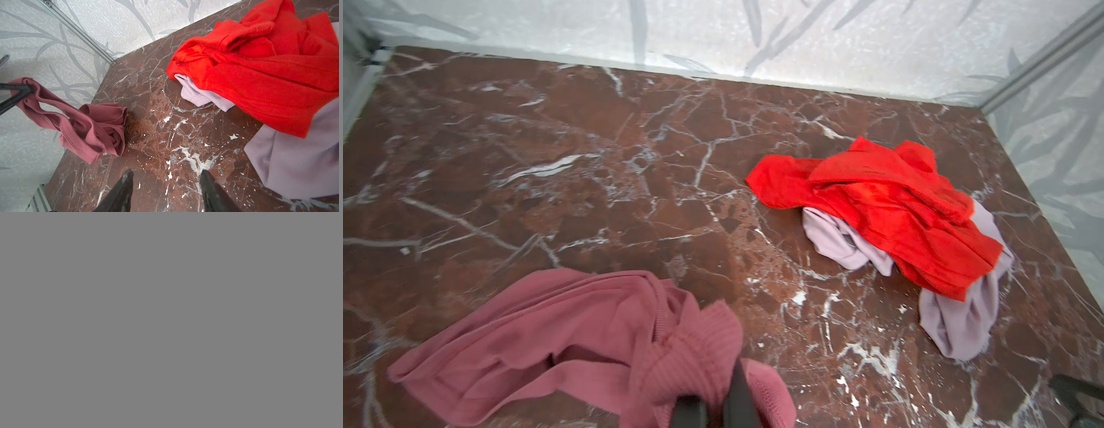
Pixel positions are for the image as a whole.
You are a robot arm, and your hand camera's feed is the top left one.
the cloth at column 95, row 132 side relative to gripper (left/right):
left
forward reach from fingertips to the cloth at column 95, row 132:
15.1 centimetres
